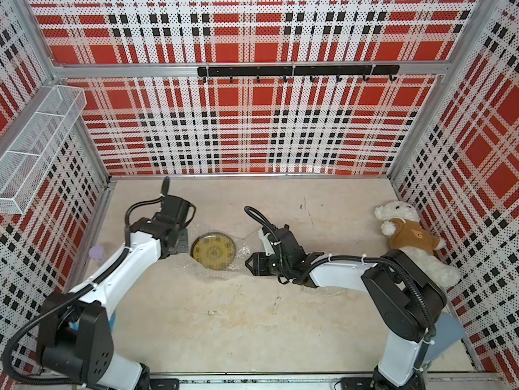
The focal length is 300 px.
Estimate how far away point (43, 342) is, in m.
0.438
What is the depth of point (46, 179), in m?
0.906
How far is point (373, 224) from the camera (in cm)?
108.4
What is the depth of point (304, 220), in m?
1.107
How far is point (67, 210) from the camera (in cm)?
101.7
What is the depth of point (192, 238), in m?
1.044
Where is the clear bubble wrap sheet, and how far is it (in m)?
(218, 303), 0.903 m
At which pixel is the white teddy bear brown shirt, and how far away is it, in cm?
(400, 221), 97.8 cm
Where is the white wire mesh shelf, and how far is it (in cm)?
(41, 135), 81.5 cm
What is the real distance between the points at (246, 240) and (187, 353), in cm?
37.4
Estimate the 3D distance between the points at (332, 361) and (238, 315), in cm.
27.7
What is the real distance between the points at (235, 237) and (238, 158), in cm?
36.9
